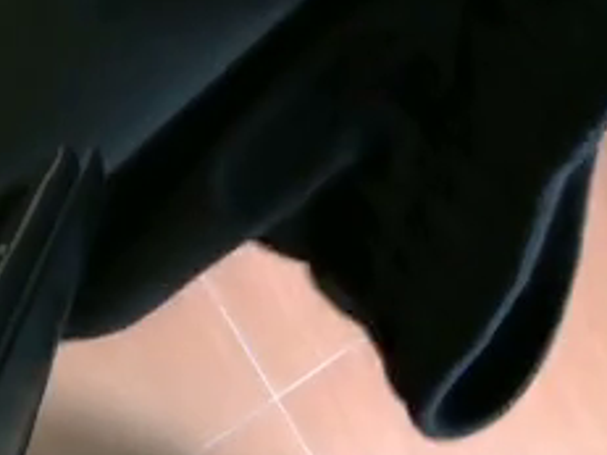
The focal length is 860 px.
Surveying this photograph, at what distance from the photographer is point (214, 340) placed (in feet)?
4.021

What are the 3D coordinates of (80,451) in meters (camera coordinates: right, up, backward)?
(-0.285, -0.287, -1.129)

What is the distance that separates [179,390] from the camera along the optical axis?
3.908 ft

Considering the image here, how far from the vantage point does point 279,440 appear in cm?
121.8

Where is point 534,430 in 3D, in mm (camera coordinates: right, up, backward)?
(367, -320, -1350)

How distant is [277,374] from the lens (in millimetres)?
1243

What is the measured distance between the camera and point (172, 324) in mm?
1208

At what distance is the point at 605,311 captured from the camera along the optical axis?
1.461m

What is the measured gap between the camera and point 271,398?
1230 millimetres

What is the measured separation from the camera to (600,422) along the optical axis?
4.575 feet

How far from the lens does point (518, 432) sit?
133.9 cm
